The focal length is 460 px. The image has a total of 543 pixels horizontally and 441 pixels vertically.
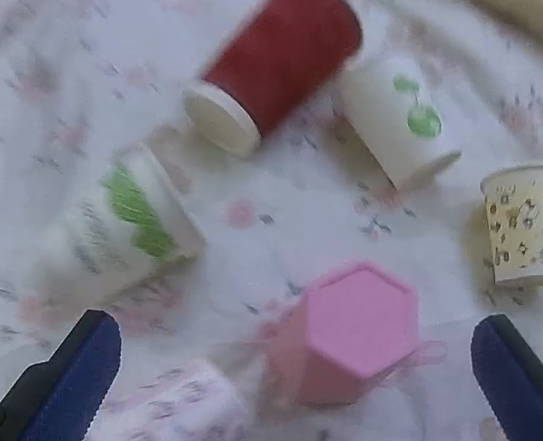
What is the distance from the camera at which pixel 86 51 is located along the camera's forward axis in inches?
14.25

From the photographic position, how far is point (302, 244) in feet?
0.982

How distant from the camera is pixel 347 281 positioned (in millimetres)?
192

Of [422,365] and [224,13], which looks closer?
[422,365]

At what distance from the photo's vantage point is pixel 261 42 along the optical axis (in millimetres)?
299

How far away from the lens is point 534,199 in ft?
0.834

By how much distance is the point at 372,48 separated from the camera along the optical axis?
38.2 centimetres

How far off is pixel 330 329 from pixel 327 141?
0.609 feet

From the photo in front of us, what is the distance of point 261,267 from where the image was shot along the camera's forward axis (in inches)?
11.47

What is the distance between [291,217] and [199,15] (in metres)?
0.216

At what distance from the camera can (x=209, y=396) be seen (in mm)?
207

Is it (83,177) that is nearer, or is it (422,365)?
(422,365)

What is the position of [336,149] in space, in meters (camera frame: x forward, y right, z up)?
(0.333, 0.048, 0.052)

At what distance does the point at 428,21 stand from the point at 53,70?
1.133 ft

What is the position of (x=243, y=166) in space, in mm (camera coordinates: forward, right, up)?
(323, -20, 38)

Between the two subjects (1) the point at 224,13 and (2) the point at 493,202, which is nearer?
(2) the point at 493,202

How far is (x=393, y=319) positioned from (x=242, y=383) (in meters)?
0.114
